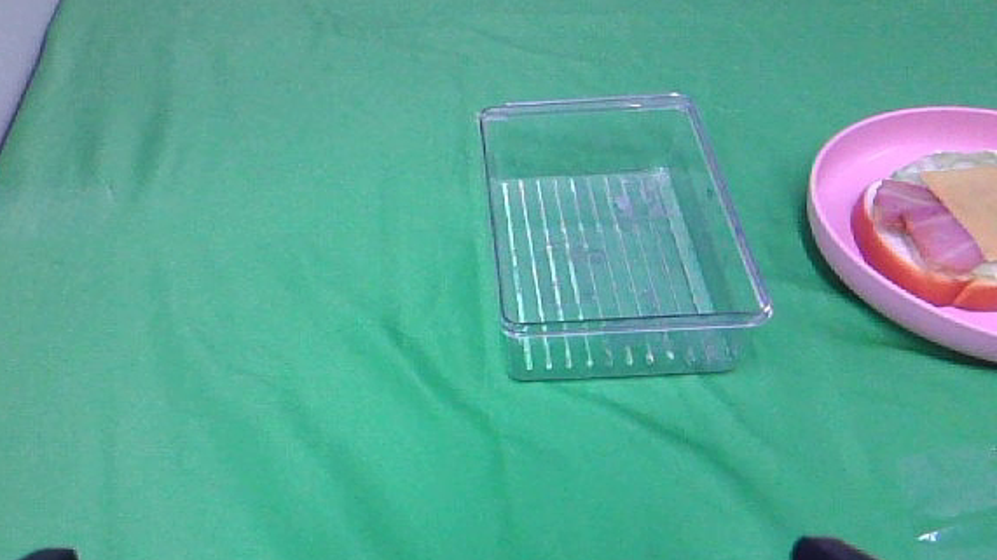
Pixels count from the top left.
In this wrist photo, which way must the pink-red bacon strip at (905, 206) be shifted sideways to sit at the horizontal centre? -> left
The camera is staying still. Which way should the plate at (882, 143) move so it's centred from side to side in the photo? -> left
